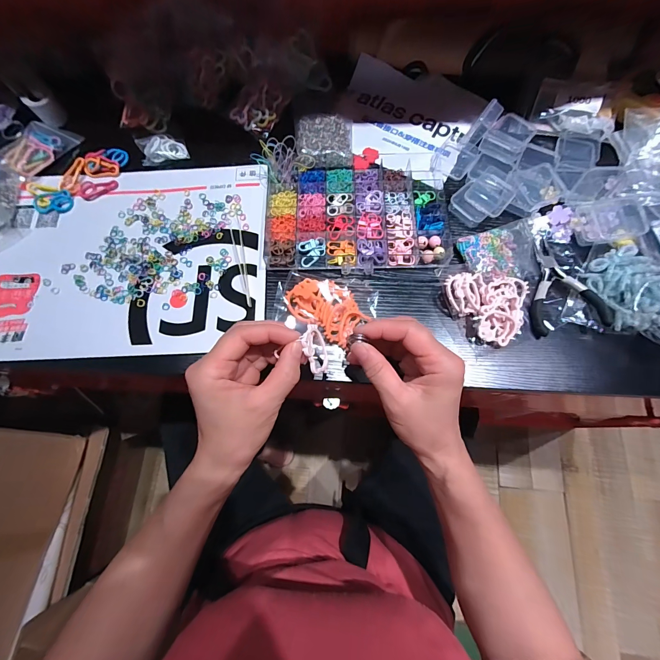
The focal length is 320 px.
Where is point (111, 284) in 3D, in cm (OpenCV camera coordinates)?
(-24.8, -5.2, 36.5)

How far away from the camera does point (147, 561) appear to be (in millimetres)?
252

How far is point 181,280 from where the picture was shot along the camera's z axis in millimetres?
365

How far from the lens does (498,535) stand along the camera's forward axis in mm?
280

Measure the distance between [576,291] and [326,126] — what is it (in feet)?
1.150

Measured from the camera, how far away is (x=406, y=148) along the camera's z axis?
41.3 cm

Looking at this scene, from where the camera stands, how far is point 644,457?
948 millimetres

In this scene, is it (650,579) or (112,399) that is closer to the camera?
(112,399)

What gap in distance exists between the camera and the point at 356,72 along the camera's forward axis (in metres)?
0.434

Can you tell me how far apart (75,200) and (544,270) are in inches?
22.14

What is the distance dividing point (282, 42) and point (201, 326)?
37.3 cm

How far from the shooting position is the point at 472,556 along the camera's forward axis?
284 millimetres

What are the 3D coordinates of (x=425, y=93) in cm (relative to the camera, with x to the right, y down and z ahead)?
(12.9, -32.0, 43.4)

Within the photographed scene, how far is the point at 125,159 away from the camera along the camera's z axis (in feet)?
1.360

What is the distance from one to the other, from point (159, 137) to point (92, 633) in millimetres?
502

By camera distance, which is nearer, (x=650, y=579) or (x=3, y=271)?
(x=3, y=271)

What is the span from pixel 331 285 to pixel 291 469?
0.816m

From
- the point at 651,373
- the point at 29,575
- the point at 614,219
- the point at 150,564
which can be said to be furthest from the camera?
the point at 29,575

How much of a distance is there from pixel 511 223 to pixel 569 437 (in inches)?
36.87

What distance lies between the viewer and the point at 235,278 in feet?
1.189

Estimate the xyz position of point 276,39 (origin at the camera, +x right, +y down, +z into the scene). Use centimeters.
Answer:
(-6.8, -36.5, 40.4)

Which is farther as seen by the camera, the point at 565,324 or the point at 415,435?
the point at 565,324

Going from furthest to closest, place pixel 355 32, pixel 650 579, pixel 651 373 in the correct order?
pixel 650 579
pixel 355 32
pixel 651 373
